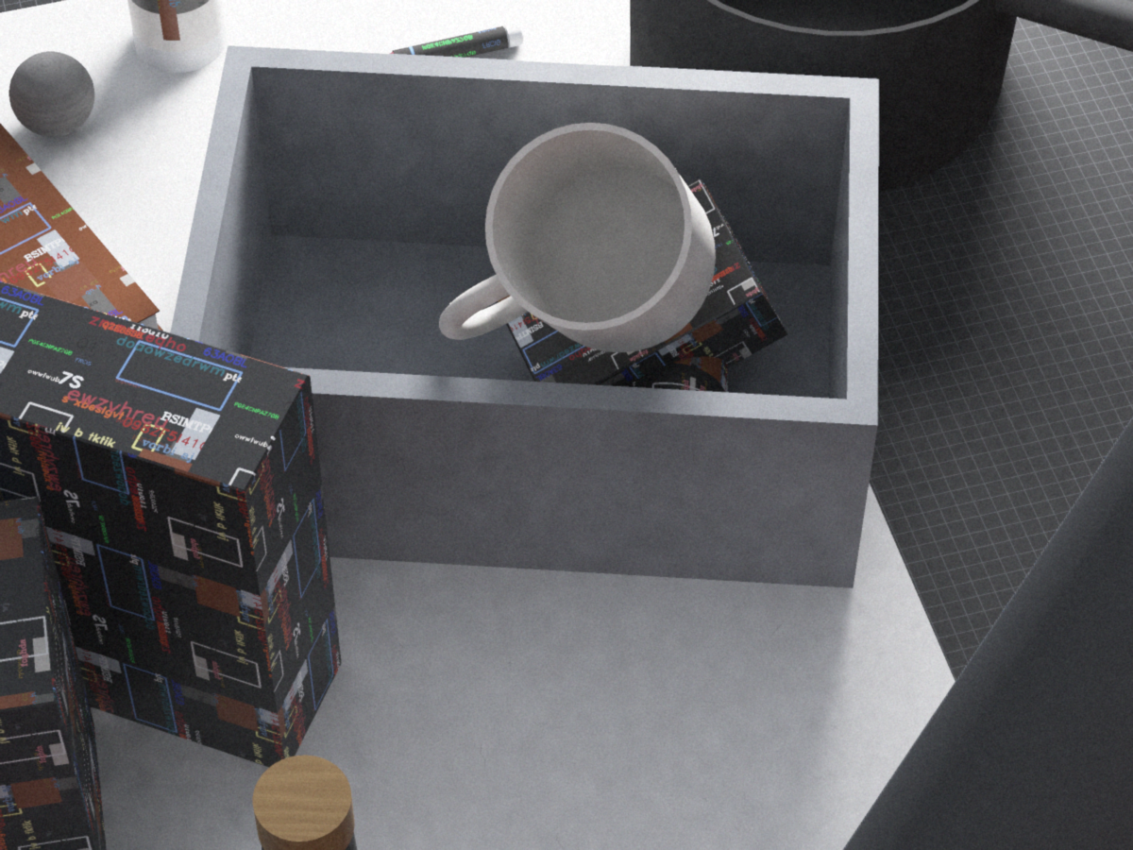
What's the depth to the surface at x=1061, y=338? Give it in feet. 4.5
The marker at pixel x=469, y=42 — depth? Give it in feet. 4.8
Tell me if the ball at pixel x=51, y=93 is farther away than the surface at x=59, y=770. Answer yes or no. Yes
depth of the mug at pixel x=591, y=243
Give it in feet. 4.1
